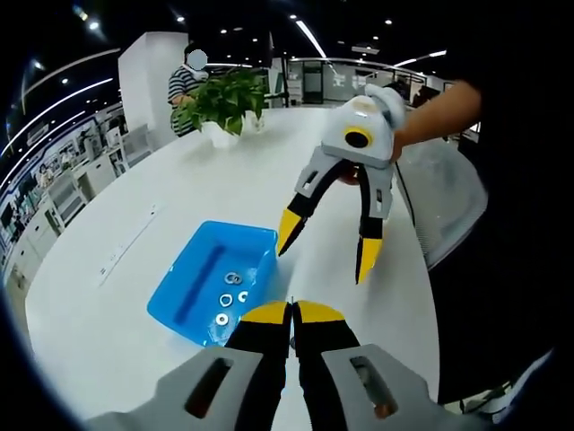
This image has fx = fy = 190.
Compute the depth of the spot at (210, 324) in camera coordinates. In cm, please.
19.4 cm
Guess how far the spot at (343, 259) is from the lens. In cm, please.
27.4 cm
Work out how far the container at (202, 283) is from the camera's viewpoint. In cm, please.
24.2 cm
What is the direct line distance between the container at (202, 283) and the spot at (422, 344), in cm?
31.4 cm
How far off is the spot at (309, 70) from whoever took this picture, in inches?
181.2 in
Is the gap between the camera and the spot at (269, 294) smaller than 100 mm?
no
